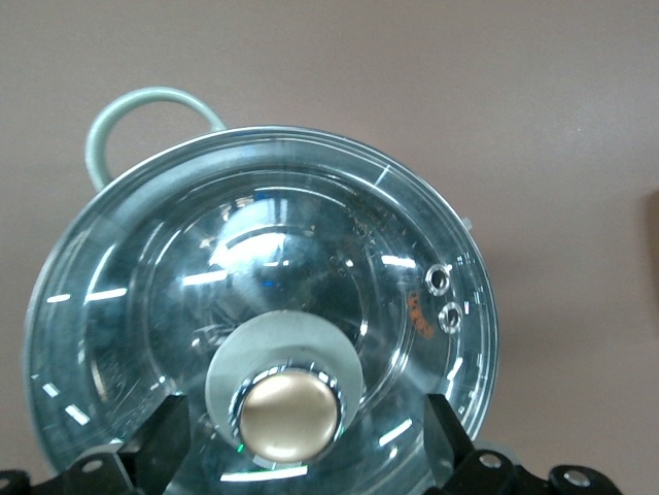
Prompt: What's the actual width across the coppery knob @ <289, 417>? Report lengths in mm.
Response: 37 mm

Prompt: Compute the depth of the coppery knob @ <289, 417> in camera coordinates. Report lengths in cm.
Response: 14.8 cm

